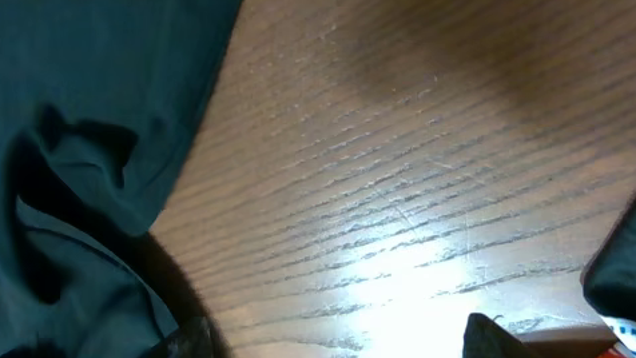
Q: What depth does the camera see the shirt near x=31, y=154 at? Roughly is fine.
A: 0.22 metres.
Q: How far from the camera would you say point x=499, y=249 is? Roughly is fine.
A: 0.15 metres.
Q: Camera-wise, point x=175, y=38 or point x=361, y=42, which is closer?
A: Point x=361, y=42.
